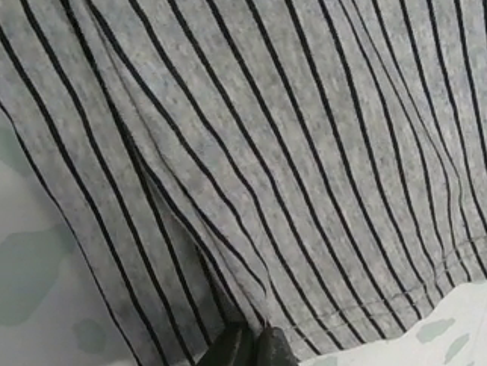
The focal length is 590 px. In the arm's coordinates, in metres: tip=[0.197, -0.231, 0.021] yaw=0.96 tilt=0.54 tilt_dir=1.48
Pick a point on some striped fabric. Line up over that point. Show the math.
Striped fabric: at (310, 100)
Spot straight below the gripper: (236, 308)
Offset right in the picture ≈ 0.018 m
Offset up in the picture ≈ 0.055 m
Picture right, in the arm's axes = (cos(yaw), sin(yaw)) = (cos(0.96), sin(0.96)) = (0.574, 0.819)
Picture up, in the arm's axes = (-sin(yaw), cos(yaw)) = (-0.819, 0.574)
Move = offset right × picture right + offset up × picture up = 0.018 × (0.574, 0.819) + 0.055 × (-0.819, 0.574) = (-0.035, 0.046) m
New position = tip + move = (0.197, -0.231) + (-0.035, 0.046) = (0.162, -0.185) m
Distance to move = √((-0.035)² + 0.046²) = 0.058 m
Lined up before the move (within 0.02 m)? 0.058 ≥ 0.02, so no
